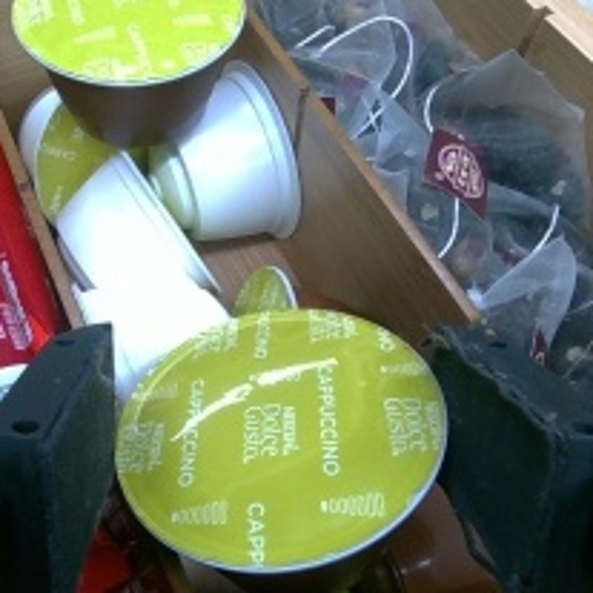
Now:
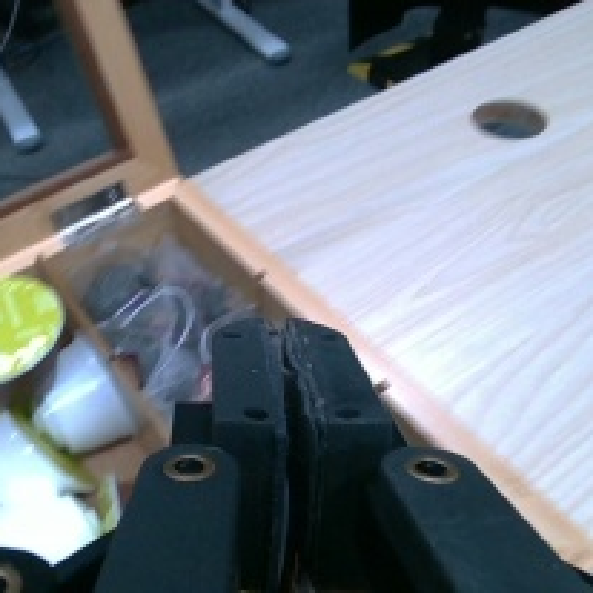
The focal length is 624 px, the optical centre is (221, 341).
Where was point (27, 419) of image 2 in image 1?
[146, 174]
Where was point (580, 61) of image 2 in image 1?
out of view
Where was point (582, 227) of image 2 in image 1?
out of view
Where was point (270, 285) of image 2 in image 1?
[554, 29]
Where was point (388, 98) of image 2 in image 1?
out of view
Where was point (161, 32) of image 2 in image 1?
out of view
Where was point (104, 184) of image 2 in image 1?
out of view
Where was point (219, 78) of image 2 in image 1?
out of view
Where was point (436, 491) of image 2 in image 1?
on the gripper
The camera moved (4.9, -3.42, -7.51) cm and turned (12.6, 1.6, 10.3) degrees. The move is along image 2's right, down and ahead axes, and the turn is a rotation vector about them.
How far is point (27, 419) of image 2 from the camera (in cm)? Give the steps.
Match in image 1: (146, 174)
Lens distortion: small
With the camera's turn undone = (146, 174) rotated by (-12.6, -1.6, -10.3) degrees = (115, 331)
Disparity in x = 115 - 27 = 88 px
Pixels from centre = 115 - 221 = -106 px
Depth = (focal length · move right - pixels from centre · move ahead) / disparity = (624 · 4.9 - (-106) · (-7.51)) / 88 = (3057.6 - 796.06) / 88 = 2261.54 / 88 = 25.7 cm
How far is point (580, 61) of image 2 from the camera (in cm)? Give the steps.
Match in image 1: out of view, so can't triangulate
Estimated depth ≈ 47.5 cm
